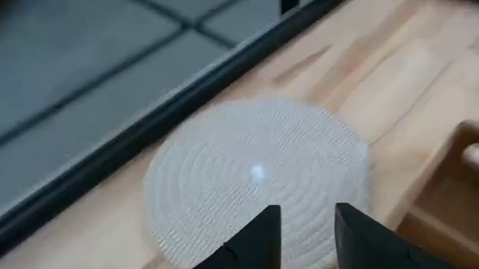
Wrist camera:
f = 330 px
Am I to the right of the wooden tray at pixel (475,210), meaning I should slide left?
No.
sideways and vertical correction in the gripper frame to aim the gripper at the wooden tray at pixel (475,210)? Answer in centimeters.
right 14.2 and down 6.5
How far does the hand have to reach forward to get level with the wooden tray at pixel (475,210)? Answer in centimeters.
12.8
